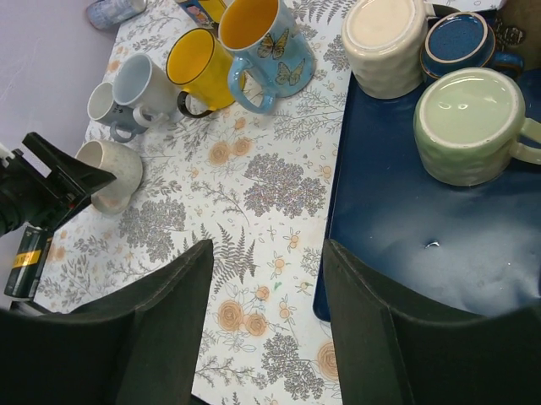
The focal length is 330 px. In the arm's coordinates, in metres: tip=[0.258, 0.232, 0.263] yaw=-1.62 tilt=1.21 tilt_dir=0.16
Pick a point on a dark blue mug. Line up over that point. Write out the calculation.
Dark blue mug: pixel (461, 41)
Spot straight below the gripper: (381, 279)
Error right in the image ≈ 0.104 m
Error up in the image ≈ 0.199 m
Image right, in the arm's axes = (cos(yaw), sin(yaw)) = (cos(-1.62), sin(-1.62)) = (-0.049, -0.999)
Image up, in the arm's axes = (-sin(yaw), cos(yaw)) = (0.999, -0.049)
Move = error right × image right + error up × image up = 0.104 × (-0.049, -0.999) + 0.199 × (0.999, -0.049) = (0.194, -0.114) m
Target = tip + move = (0.258, 0.232) + (0.194, -0.114) = (0.452, 0.118) m
Distance to move = √(0.194² + (-0.114)²) = 0.225 m
Already lined up (within 0.02 m)? 0.225 ≥ 0.02, so no
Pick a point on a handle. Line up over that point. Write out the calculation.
Handle: pixel (239, 65)
Spot straight below the gripper: (381, 279)
Error right in the image ≈ -0.117 m
Error up in the image ≈ 0.243 m
Image right, in the arm's axes = (cos(yaw), sin(yaw)) = (cos(-1.62), sin(-1.62)) = (-0.049, -0.999)
Image up, in the arm's axes = (-sin(yaw), cos(yaw)) = (0.999, -0.049)
Move = error right × image right + error up × image up = -0.117 × (-0.049, -0.999) + 0.243 × (0.999, -0.049) = (0.248, 0.105) m
Target = tip + move = (0.258, 0.232) + (0.248, 0.105) = (0.506, 0.337) m
Distance to move = √(0.248² + 0.105²) = 0.269 m
Already lined up (within 0.02 m)? 0.269 ≥ 0.02, so no
